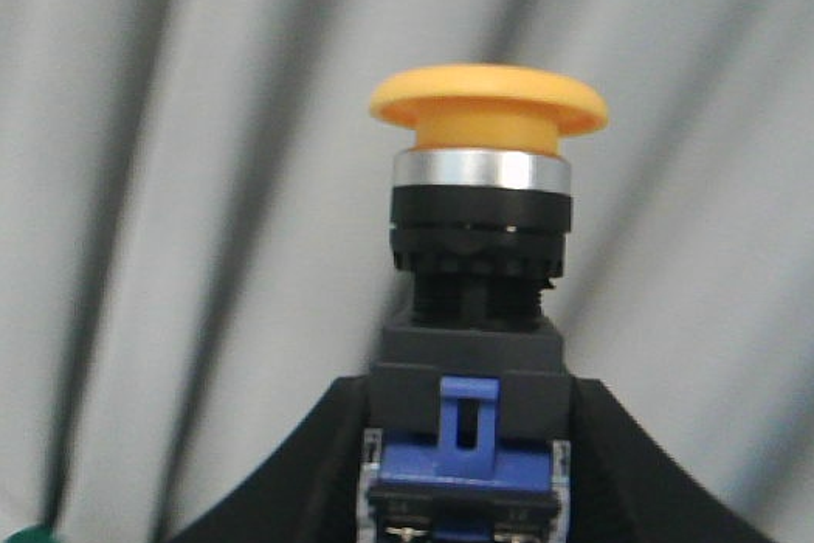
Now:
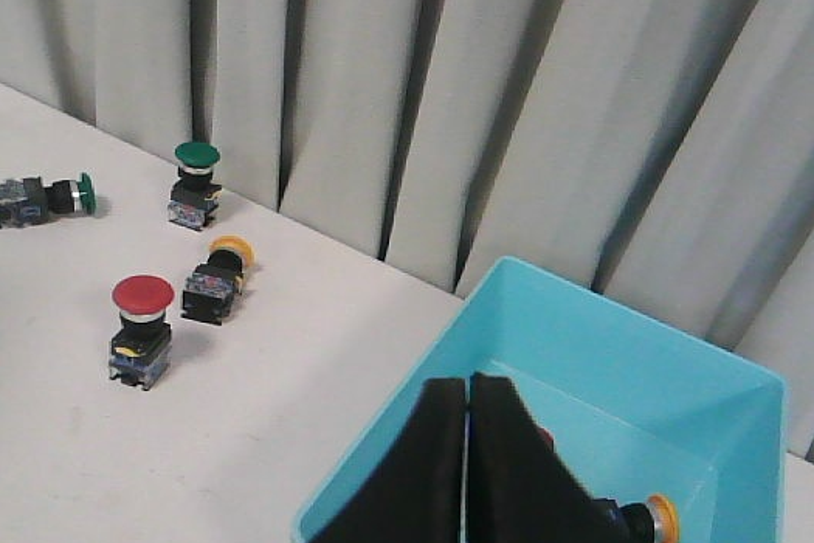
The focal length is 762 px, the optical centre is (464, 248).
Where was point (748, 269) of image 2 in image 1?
out of view
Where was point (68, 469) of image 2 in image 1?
out of view
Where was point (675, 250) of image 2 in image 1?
out of view
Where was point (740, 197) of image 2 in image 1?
out of view
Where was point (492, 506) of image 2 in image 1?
on the gripper
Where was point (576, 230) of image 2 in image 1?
out of view
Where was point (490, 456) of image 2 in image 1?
on the gripper
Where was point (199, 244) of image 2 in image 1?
out of view
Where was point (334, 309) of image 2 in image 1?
out of view
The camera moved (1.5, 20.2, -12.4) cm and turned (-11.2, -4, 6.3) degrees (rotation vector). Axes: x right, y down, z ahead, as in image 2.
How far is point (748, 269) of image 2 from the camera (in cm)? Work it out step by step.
In image 1: out of view, so can't triangulate
Depth: about 61.9 cm
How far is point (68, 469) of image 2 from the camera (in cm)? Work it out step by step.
In image 1: out of view, so can't triangulate
Depth: about 47.7 cm
